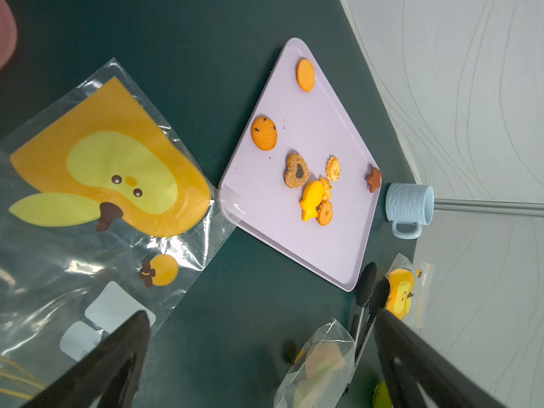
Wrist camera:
How far are the pincers' tips from the pale purple tray at x=316, y=128 in centimeters? Roughly is fine. Answer: about 33 centimetres
